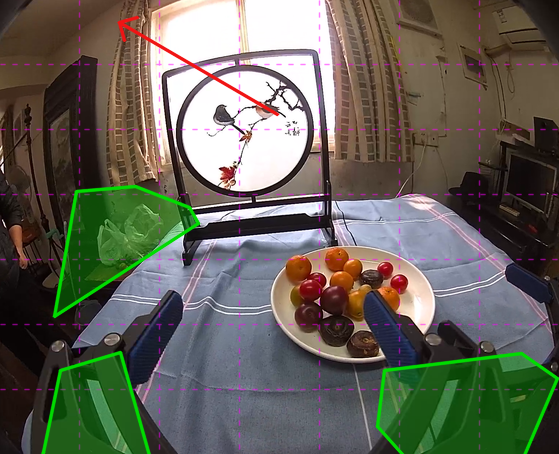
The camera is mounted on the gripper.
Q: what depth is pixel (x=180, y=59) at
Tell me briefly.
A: Approximately 95.3 centimeters.
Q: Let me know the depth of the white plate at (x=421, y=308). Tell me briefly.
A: Close to 26.7 centimeters.
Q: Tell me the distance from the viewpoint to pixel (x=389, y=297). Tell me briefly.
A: Depth: 27.1 centimeters.
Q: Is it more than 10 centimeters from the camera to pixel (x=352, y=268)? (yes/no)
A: Yes
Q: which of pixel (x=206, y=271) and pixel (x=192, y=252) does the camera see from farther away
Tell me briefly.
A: Pixel (x=192, y=252).
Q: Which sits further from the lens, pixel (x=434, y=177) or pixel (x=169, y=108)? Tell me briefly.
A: pixel (x=434, y=177)
